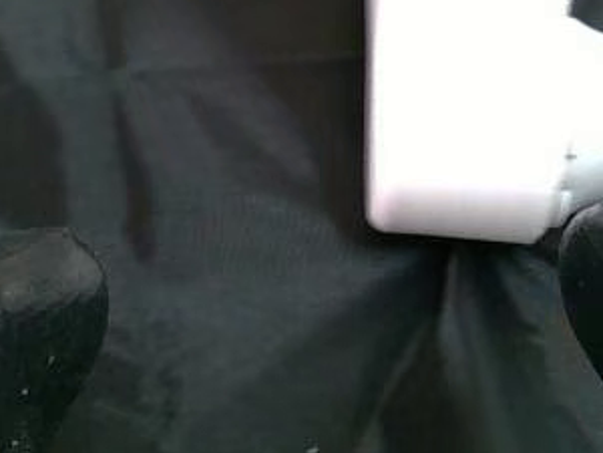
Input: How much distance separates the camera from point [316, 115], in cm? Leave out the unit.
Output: 18.7
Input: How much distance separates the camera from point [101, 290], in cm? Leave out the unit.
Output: 9.8
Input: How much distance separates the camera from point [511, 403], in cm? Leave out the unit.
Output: 13.7
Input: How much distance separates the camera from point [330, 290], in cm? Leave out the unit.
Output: 15.2
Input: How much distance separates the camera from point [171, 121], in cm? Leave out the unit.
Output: 18.7
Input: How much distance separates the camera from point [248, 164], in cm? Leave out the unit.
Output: 17.5
